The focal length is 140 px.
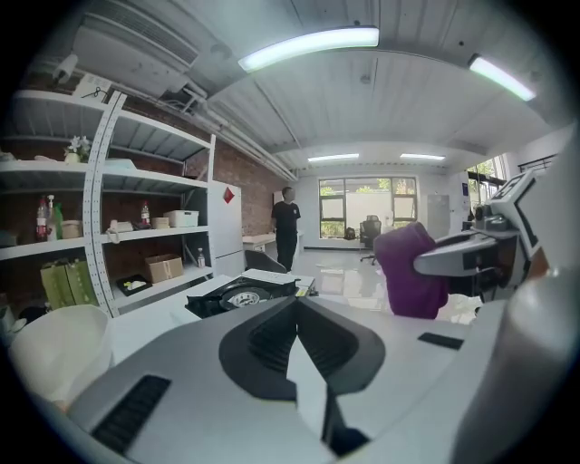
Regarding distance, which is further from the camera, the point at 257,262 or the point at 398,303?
the point at 257,262

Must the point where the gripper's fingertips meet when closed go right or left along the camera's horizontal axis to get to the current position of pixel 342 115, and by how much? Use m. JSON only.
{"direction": "right", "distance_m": 0.864}

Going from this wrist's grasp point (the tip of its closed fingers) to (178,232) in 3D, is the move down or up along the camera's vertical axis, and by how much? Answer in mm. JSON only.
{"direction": "up", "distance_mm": 50}

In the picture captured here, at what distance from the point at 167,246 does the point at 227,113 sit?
7.366ft

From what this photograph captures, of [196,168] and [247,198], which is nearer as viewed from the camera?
[196,168]

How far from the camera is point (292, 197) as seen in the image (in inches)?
91.88

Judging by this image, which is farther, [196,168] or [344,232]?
[344,232]

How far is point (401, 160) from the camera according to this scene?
133.72 inches

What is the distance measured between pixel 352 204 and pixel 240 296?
15.839 ft

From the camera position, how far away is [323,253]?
14.558 ft

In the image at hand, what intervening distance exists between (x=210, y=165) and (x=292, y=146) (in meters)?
2.319

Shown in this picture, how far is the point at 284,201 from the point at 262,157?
1.352m

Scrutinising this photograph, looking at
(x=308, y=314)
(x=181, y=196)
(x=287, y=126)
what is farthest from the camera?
(x=287, y=126)

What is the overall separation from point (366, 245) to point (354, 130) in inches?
112.31

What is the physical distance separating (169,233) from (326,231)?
4616mm

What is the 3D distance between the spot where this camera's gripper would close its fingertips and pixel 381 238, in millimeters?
141

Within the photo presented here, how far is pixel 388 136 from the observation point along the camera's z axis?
85.68 inches

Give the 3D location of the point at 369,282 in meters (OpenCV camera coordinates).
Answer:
(1.451, 0.950, 2.309)

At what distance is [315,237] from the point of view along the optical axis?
16.264ft

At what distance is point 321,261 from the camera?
3651 mm

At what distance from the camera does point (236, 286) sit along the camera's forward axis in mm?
360

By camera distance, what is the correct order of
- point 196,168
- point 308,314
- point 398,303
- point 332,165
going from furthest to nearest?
point 332,165
point 196,168
point 398,303
point 308,314

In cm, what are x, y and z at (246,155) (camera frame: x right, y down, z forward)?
(-101.4, -171.9, 275.9)

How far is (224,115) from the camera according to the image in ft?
5.864

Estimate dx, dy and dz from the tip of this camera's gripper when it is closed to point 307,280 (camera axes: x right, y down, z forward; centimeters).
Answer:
(4.1, 10.1, 31.2)

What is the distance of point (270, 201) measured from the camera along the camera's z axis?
3.846 m

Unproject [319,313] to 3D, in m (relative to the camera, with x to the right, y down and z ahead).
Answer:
(0.017, 0.052, 0.080)
